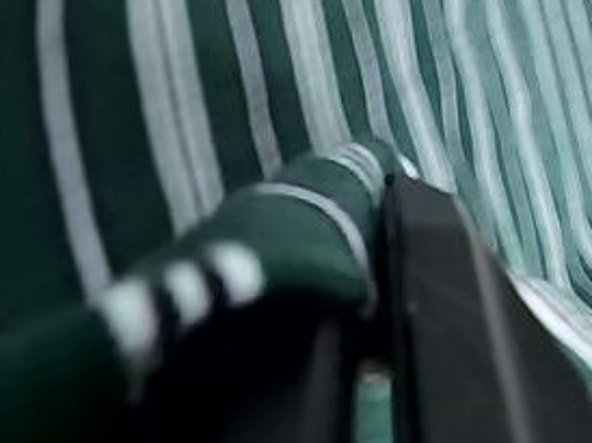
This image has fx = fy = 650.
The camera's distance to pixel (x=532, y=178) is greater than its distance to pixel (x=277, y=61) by 10 cm.
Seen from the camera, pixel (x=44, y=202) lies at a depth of 11 cm.
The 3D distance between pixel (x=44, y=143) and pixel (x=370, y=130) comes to 9 cm.
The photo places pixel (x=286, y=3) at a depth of 15 cm.
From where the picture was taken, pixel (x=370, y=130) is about 17 cm away.
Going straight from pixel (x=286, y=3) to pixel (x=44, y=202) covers 7 cm.
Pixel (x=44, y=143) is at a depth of 11 cm.
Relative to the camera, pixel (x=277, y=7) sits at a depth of 15 cm.
